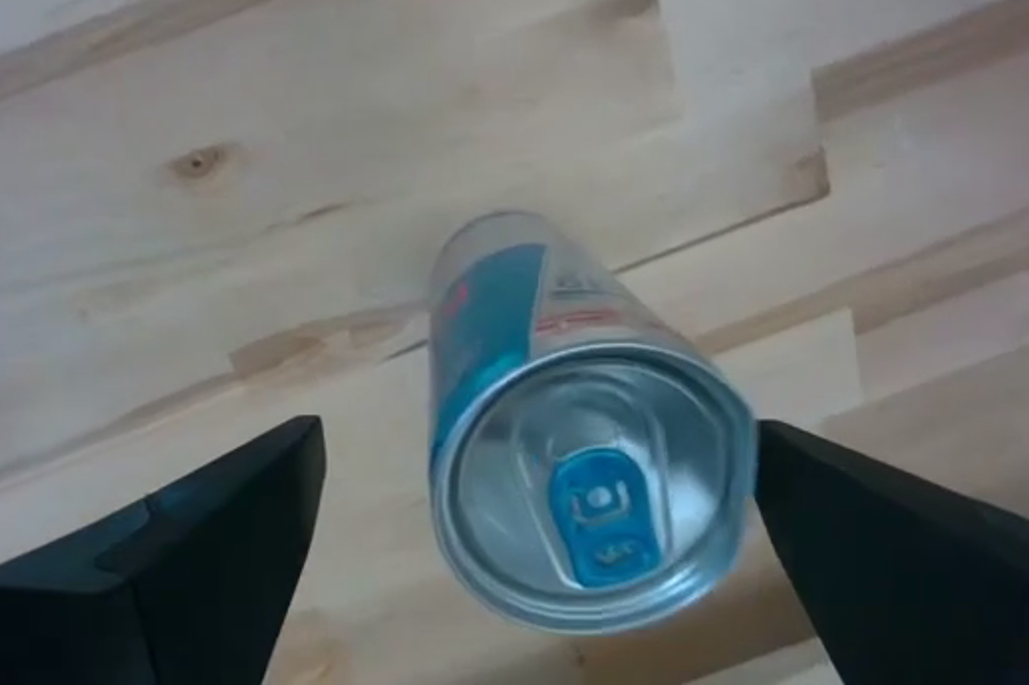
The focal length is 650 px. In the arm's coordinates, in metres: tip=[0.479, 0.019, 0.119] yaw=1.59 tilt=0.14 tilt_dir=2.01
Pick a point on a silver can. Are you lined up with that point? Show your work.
Silver can: pixel (596, 427)
Going straight down, the gripper lands at: (540, 445)
Offset right in the image ≈ 0.005 m
Offset up in the image ≈ 0.009 m
Image right, in the arm's axes = (cos(yaw), sin(yaw)) = (cos(1.59), sin(1.59)) = (-0.019, 1.000)
Image up, in the arm's axes = (-sin(yaw), cos(yaw)) = (-1.000, -0.019)
Move = offset right · image right + offset up · image up = 0.005 · (-0.019, 1.000) + 0.009 · (-1.000, -0.019) = (-0.009, 0.005) m
Target = tip + move = (0.479, 0.019) + (-0.009, 0.005) = (0.470, 0.024) m
Length of the move = √((-0.009)² + 0.005²) = 0.010 m
Lined up (within 0.02 m)? 0.010 < 0.02, so yes
